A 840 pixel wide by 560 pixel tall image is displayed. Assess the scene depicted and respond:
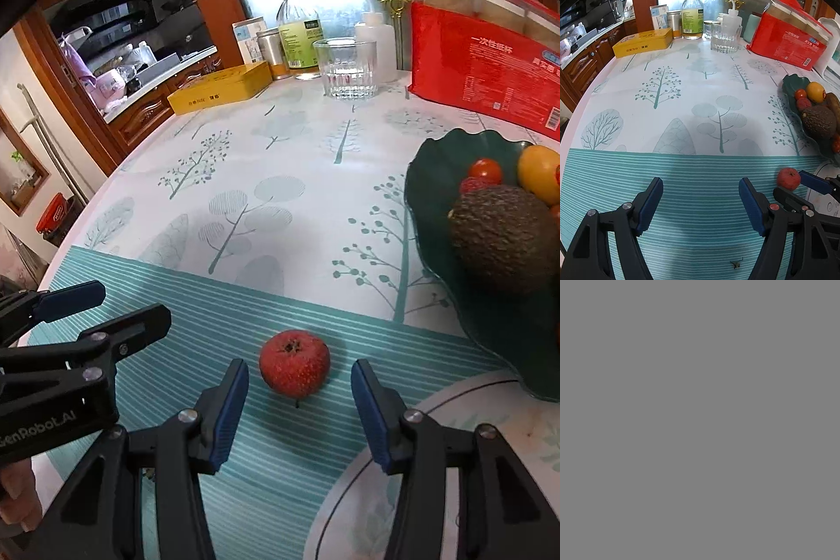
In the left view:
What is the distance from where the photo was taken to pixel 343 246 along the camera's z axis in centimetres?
16.7

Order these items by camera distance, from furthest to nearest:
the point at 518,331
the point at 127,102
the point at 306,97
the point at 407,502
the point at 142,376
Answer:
1. the point at 127,102
2. the point at 306,97
3. the point at 142,376
4. the point at 518,331
5. the point at 407,502

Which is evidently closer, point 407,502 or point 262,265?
point 407,502

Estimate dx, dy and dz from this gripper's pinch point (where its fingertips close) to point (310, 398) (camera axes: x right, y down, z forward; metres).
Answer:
(0.005, 0.017, -0.001)

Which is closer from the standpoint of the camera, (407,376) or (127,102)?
(407,376)

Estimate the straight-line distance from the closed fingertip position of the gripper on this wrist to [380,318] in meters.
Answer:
0.052

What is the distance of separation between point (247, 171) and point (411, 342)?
20.6cm

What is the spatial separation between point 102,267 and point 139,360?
5.30 inches

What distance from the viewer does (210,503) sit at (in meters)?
0.106

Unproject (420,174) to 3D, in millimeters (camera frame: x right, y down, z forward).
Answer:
(95, -75, 153)

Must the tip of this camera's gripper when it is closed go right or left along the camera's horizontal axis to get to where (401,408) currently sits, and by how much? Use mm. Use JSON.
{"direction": "right", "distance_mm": 32}

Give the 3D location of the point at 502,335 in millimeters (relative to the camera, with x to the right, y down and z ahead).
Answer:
(114, 27, 97)

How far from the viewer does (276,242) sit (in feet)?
0.602

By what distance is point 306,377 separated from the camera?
109 mm

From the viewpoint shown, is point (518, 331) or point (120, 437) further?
point (518, 331)

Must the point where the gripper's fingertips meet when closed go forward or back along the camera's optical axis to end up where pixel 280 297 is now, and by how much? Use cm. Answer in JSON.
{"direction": "forward", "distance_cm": 3.4}

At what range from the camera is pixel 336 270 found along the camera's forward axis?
0.160 m

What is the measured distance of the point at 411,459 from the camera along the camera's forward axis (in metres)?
0.055

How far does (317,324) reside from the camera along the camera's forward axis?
14.5 centimetres

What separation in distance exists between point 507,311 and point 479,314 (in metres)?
0.032

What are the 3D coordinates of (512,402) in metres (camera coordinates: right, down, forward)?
(0.126, 0.066, 0.089)

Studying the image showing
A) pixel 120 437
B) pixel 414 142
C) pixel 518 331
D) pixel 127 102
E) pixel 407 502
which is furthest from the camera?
pixel 127 102

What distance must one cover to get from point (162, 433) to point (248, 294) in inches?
4.31

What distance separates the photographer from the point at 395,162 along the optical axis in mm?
199

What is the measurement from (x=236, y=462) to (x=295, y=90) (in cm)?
46.1

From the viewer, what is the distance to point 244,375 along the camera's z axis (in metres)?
0.113

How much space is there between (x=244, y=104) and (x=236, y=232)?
0.288 metres
